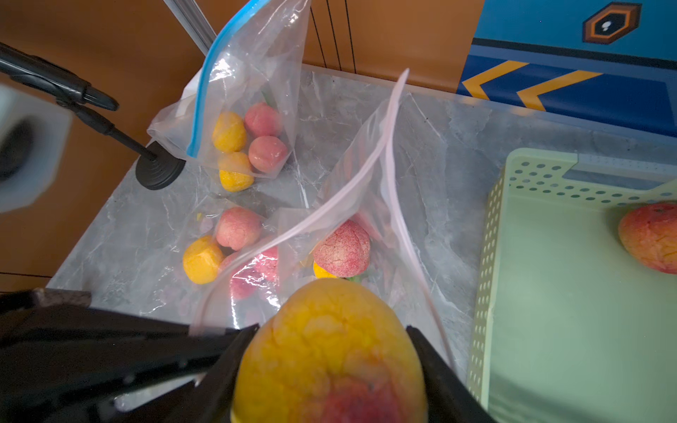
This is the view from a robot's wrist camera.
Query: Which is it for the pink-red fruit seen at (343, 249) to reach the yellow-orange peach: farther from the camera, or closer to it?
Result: Closer.
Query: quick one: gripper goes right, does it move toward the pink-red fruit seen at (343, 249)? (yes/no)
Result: Yes.
